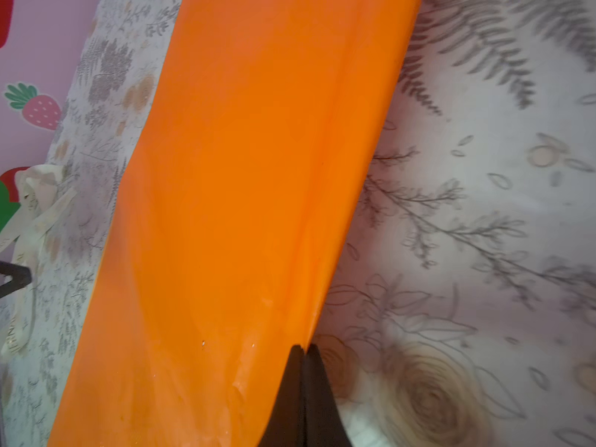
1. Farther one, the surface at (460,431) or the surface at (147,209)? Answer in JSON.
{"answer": "surface at (147,209)"}
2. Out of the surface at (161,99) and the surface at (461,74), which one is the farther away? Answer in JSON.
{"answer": "surface at (161,99)"}
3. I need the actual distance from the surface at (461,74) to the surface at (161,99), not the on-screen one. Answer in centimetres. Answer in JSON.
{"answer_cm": 24.3}
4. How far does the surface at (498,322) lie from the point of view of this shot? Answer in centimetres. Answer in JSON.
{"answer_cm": 8.5}
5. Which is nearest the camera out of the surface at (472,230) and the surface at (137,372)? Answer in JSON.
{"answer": "surface at (472,230)"}
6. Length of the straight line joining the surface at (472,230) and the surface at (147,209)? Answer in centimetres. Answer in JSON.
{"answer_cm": 22.9}
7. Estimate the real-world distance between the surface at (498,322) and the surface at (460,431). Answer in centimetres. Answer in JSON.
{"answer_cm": 3.7}
